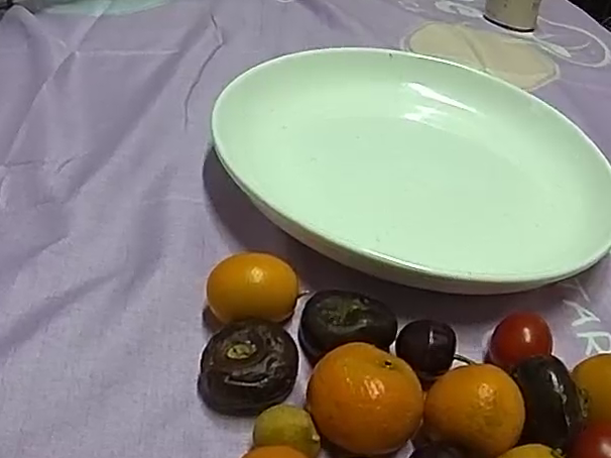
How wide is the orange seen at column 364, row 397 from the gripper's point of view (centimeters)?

4.5 cm

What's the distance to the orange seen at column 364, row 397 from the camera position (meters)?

0.219 m

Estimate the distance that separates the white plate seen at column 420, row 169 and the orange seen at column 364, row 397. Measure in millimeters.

205 mm

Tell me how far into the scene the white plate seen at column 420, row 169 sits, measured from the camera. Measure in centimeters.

37.5 cm

